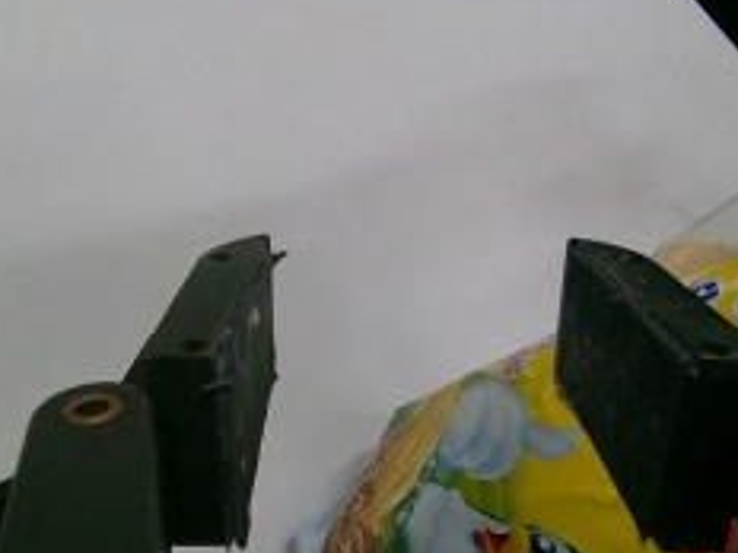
[request] Looking at this photo, what's the depth of the spot at pixel (370, 322) (centimetres)?
[reply] approximately 26.7 cm
[request] Looking at this photo, what's the depth of the spot at pixel (236, 478) (centimetres)?
[reply] approximately 8.2 cm
[request] Looking at this photo, what's the depth of the spot at pixel (634, 150) (centimetres)?
[reply] approximately 42.0 cm
[request] Looking at this photo, what's the depth of the spot at pixel (287, 195) (centimetres)?
[reply] approximately 28.0 cm
